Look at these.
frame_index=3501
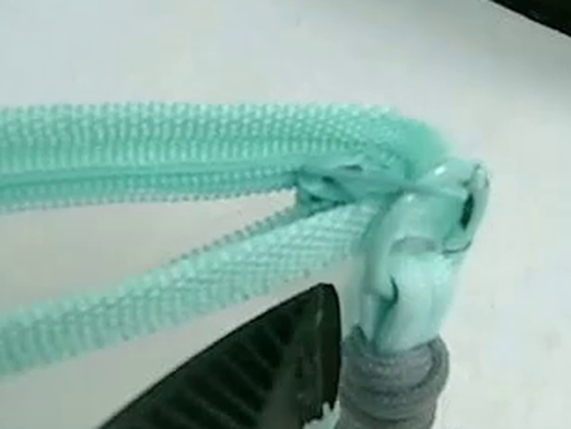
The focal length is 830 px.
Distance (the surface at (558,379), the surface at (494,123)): 14.2 centimetres
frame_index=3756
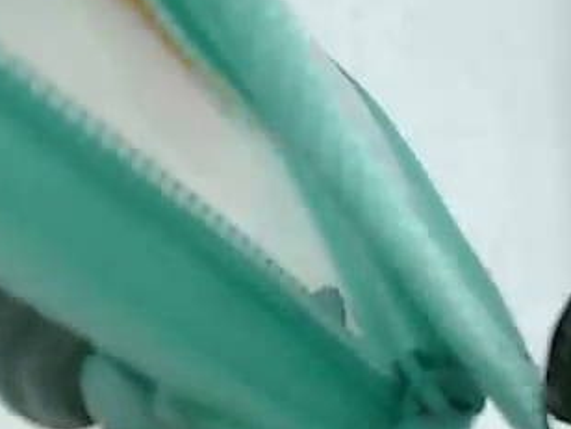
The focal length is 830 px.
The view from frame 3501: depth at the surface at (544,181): 40.5 centimetres
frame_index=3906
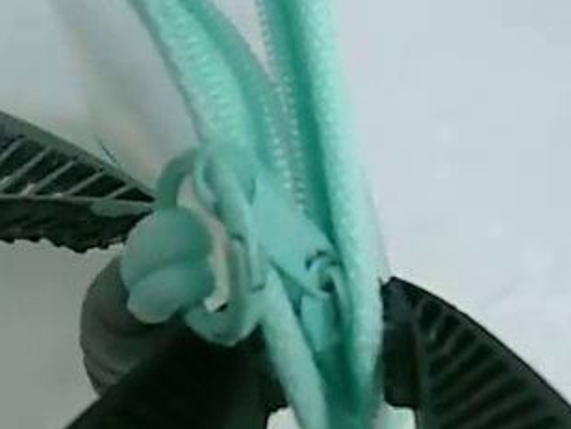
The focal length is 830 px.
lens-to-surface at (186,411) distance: 10.3 centimetres
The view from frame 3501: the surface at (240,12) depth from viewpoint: 44.8 centimetres
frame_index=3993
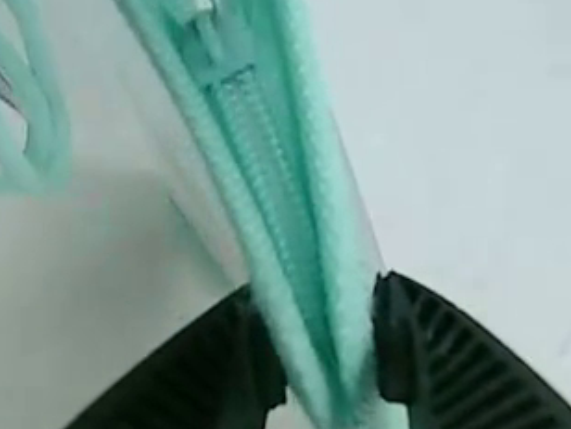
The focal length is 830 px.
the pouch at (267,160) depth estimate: 13.0 centimetres
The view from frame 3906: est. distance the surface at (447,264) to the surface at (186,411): 23.3 centimetres
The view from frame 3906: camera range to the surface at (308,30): 10.3 centimetres
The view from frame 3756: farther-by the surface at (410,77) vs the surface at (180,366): 26.1 centimetres
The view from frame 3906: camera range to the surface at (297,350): 11.4 centimetres
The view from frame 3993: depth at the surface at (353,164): 32.3 centimetres
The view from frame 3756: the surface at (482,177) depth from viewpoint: 39.1 centimetres
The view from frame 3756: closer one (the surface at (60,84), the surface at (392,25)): The surface at (60,84)
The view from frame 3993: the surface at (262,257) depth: 13.0 centimetres
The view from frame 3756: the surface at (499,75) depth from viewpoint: 38.5 centimetres
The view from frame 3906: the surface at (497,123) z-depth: 35.7 centimetres
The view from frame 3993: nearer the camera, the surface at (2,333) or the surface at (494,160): The surface at (2,333)
